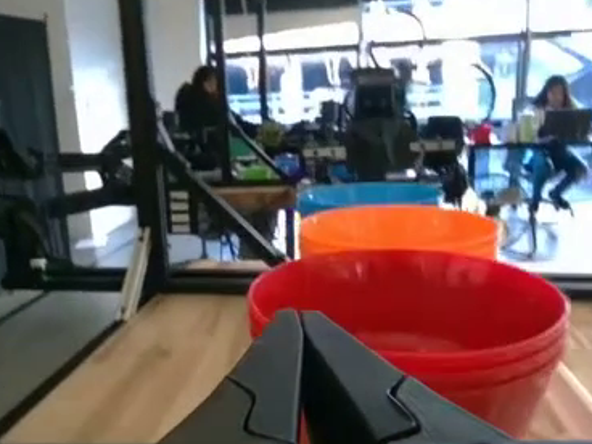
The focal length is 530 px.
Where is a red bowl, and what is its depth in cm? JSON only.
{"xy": [411, 330], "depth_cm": 25.8}
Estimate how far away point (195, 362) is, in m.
0.60
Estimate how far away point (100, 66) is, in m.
3.71
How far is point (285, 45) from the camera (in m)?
4.79
